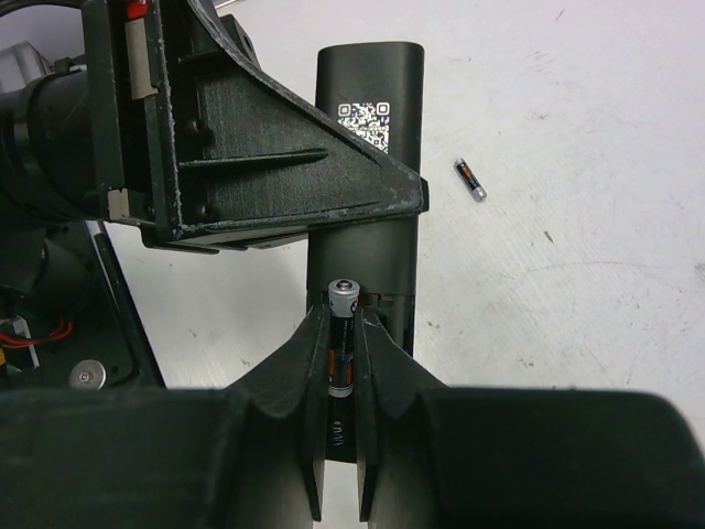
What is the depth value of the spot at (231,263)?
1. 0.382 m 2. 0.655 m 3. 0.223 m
1. 0.382 m

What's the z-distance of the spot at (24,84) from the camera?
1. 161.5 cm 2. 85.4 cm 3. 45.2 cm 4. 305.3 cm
3. 45.2 cm

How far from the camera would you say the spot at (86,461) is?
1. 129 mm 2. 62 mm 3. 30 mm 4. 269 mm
3. 30 mm

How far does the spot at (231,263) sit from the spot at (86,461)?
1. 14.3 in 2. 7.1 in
1. 14.3 in

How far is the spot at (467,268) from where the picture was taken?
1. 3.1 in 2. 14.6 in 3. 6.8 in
2. 14.6 in

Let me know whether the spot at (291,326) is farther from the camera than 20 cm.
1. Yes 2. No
1. Yes

